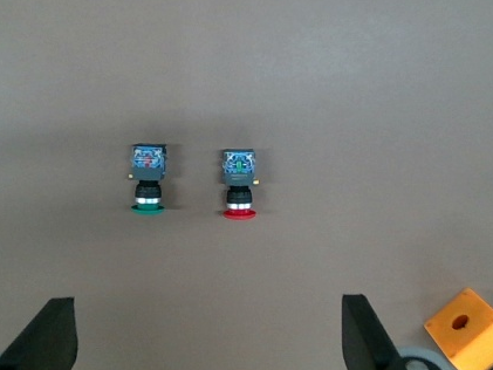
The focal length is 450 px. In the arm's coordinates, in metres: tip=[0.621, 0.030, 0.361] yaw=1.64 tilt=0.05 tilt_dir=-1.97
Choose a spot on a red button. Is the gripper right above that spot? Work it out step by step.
Red button: at (238, 183)
Spot straight below the gripper: (240, 163)
Gap right in the picture ≈ -0.003 m
Gap up in the picture ≈ -0.022 m
Picture right, in the arm's axes = (cos(yaw), sin(yaw)) = (cos(1.64), sin(1.64)) = (-0.069, 0.998)
Picture up, in the arm's axes = (-sin(yaw), cos(yaw)) = (-0.998, -0.069)
Move = gap right × picture right + gap up × picture up = -0.003 × (-0.069, 0.998) + (-0.022) × (-0.998, -0.069) = (0.022, -0.001) m
Target = tip + move = (0.621, 0.030) + (0.022, -0.001) = (0.643, 0.029) m
Length of the move = √(0.022² + (-0.001)²) = 0.022 m
Lined up (within 0.02 m)? 0.022 ≥ 0.02, so no
